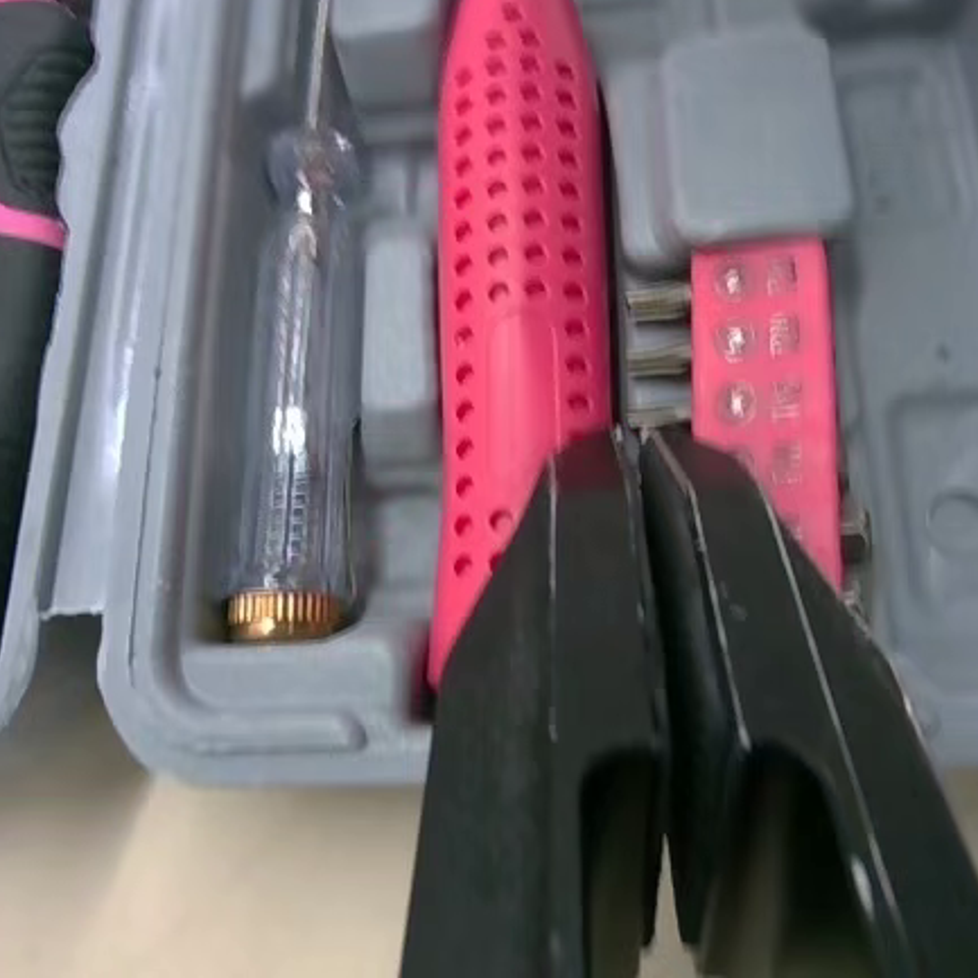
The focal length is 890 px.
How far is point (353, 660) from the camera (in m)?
0.095
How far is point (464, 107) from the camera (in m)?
0.115
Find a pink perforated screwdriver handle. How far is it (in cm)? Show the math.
Location: (520, 129)
Edges: (440, 316), (607, 319)
Apparent span = √((607 - 440)² + (319 - 316)²) = 167 px
Physical span ≈ 2.0 cm
Distance from the camera = focal length · physical span / apparent span = 890 · 2.0 / 167 = 10.7 cm
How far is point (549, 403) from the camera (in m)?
0.101
